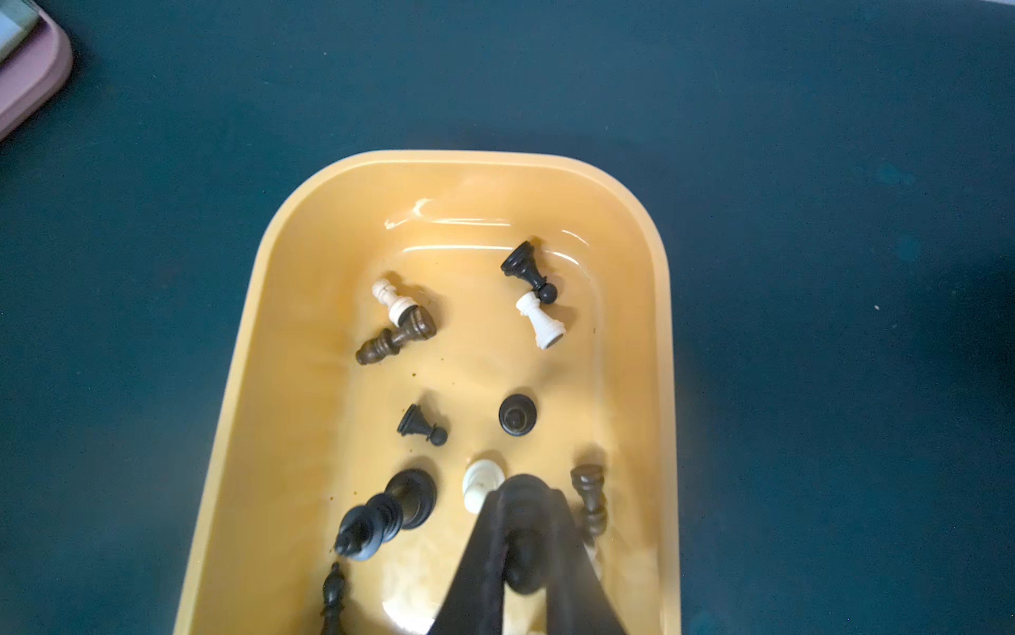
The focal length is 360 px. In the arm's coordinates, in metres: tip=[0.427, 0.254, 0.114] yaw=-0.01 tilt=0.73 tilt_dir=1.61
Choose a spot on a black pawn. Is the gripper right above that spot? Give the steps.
Black pawn: at (519, 265)
Going straight down, the gripper lands at: (514, 515)
Offset right in the image ≈ 0.000 m
Offset up in the image ≈ 0.099 m
Image right, in the arm's axes = (cos(yaw), sin(yaw)) = (cos(-0.01), sin(-0.01)) = (1.000, -0.010)
Image up, in the arm's axes = (-sin(yaw), cos(yaw)) = (0.010, 1.000)
Move = offset right × image right + offset up × image up = 0.000 × (1.000, -0.010) + 0.099 × (0.010, 1.000) = (0.001, 0.099) m
Goal = tip + move = (0.427, 0.254) + (0.001, 0.099) = (0.428, 0.353) m
Distance to move = √(0.001² + 0.099²) = 0.099 m
Lined up (within 0.02 m)? 0.099 ≥ 0.02, so no
